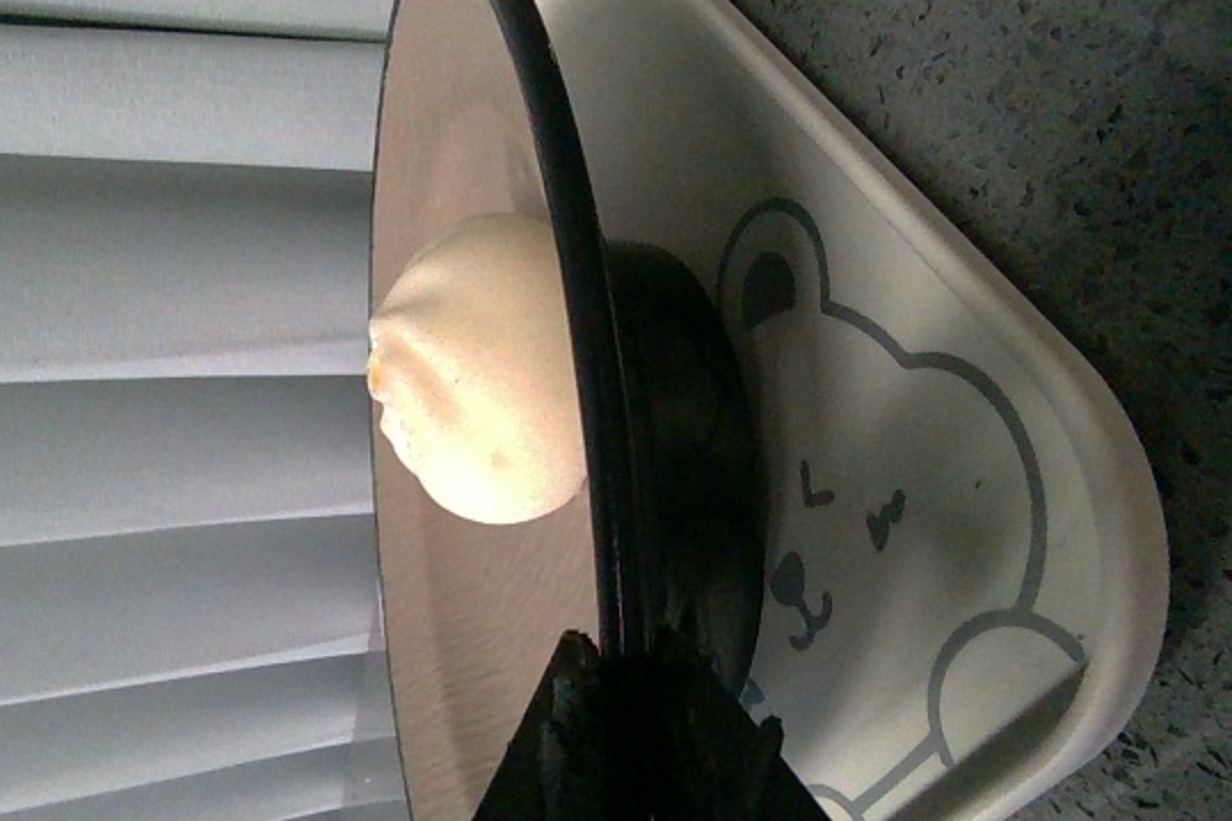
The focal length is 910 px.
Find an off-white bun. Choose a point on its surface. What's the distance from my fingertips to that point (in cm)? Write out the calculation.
Where the fingertips would meet: at (595, 659), depth ≈ 10.0 cm
Off-white bun: at (469, 373), depth ≈ 15.4 cm
Forward = object depth − fingertip depth = 15.4 − 10.0 = 5.4 cm
Right of the fingertips ≈ -1.7 cm
Down from the fingertips ≈ -3.6 cm
Distance = √(forward² + right² + down²) = √(5.4² + (-1.7)² + (-3.6)²) = 6.7 cm
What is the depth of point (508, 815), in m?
0.071
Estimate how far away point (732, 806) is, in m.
0.072
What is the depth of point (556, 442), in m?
0.154
